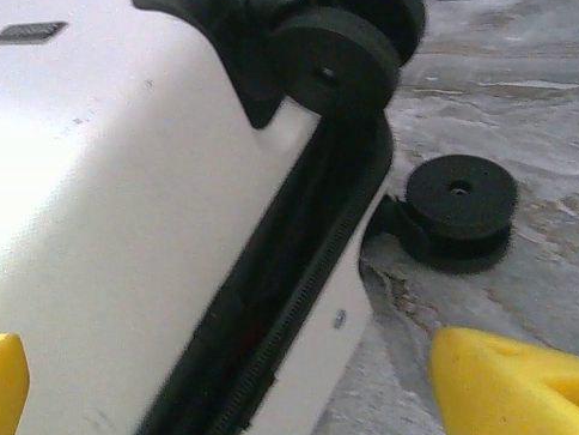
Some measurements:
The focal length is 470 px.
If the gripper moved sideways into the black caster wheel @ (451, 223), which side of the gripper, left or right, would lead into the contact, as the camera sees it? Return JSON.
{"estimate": "right"}
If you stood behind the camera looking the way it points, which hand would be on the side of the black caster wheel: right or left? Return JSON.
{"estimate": "right"}
